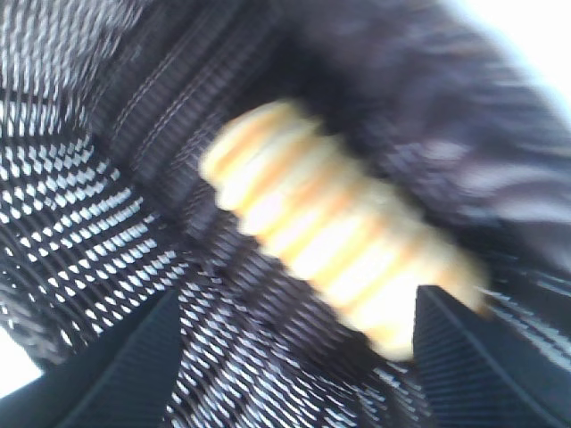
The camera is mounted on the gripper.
- Depth-wise, which is further back, the long bread seen at (x=330, y=224) or point (x=399, y=400)?
1) the long bread seen at (x=330, y=224)
2) point (x=399, y=400)
- 2
- Estimate how far from the lens point (x=140, y=143) is.
1) 13.0 cm
2) 24.1 cm
- 2
- Give me the depth of point (x=202, y=243).
1) 24.2 cm
2) 45.4 cm
- 1
- Give me the depth of point (x=160, y=384).
1) 6.3 cm
2) 10.5 cm
- 2
- ok so point (x=422, y=292) and point (x=191, y=293), which one is further away from the camera in this shot
1) point (x=191, y=293)
2) point (x=422, y=292)
- 1
